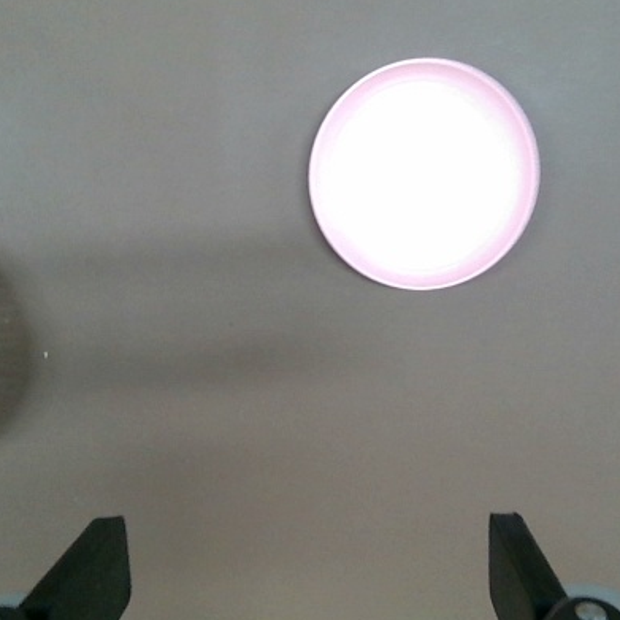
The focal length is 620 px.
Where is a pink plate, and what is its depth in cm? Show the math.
Location: (425, 160)
Endpoints: (424, 59), (424, 289)
Size in pixels = 289 − 59 = 230 px
Physical size ≈ 19.7 cm
Distance from the camera = focal length × physical size ÷ size in pixels = 620 × 19.7 ÷ 230 = 53.1 cm
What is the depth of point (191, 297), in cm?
57.7
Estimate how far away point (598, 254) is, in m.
0.566
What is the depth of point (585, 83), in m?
0.534
